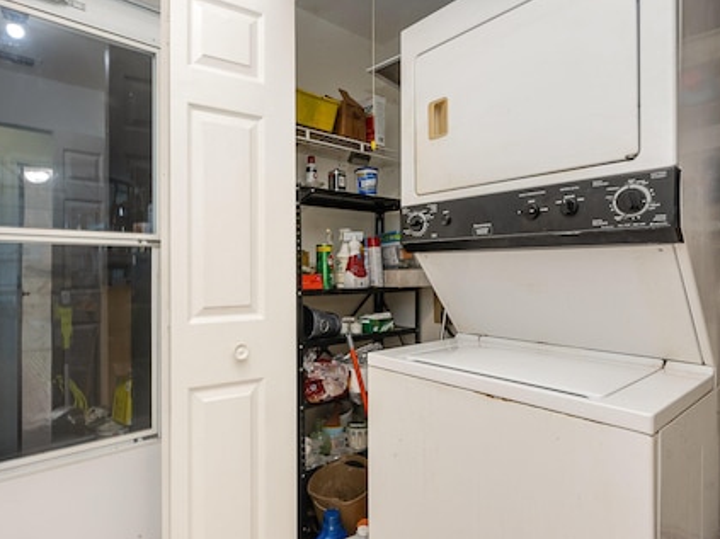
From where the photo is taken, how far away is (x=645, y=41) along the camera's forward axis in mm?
1052

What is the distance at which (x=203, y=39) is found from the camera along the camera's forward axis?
1.48m

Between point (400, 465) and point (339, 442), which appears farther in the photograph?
point (339, 442)

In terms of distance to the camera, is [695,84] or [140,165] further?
[140,165]

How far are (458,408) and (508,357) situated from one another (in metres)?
0.30

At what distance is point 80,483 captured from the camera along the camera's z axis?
1.69 meters

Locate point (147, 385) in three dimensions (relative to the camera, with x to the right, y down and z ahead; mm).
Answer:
(-930, 501, 1896)

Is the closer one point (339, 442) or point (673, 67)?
point (673, 67)

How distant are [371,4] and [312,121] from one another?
0.78 metres

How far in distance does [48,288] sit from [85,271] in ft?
0.46

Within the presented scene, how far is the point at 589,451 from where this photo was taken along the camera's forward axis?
3.26 ft

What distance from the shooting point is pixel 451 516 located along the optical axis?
1.24m

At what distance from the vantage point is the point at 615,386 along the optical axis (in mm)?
1094

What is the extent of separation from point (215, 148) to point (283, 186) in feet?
0.95

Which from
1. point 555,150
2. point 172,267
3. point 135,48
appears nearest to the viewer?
point 555,150

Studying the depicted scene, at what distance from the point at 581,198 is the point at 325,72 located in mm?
1789

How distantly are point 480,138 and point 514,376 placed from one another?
70 centimetres

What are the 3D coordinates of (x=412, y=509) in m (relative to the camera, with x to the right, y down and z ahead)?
(0.15, 0.70, 1.34)

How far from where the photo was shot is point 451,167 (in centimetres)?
145

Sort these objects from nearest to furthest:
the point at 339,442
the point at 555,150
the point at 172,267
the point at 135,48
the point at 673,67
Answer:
the point at 673,67
the point at 555,150
the point at 172,267
the point at 135,48
the point at 339,442

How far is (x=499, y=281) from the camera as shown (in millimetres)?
1455

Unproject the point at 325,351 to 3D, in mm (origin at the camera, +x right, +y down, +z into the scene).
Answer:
(-186, 422, 2327)

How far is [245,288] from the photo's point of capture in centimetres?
160
